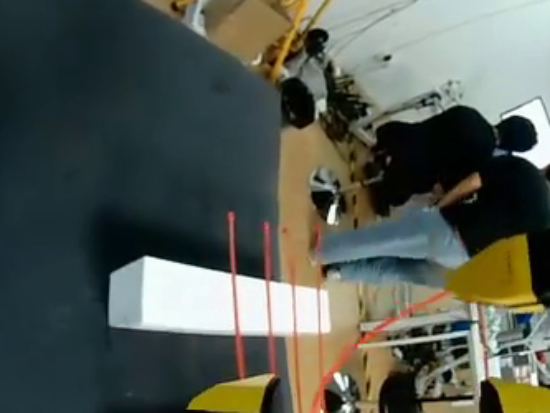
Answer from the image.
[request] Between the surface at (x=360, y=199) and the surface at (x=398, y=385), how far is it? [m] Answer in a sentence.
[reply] The segment joining the surface at (x=398, y=385) and the surface at (x=360, y=199) has a length of 1.39m.
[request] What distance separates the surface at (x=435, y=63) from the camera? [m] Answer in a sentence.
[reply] The depth of the surface at (x=435, y=63) is 2.62m.
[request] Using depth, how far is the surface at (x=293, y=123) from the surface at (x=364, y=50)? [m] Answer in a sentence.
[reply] As the crow flies, the surface at (x=293, y=123) to the surface at (x=364, y=50) is 1.31m.
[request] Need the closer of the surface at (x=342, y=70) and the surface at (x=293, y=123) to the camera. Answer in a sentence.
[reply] For the surface at (x=342, y=70) versus the surface at (x=293, y=123), closer to the camera is the surface at (x=293, y=123).
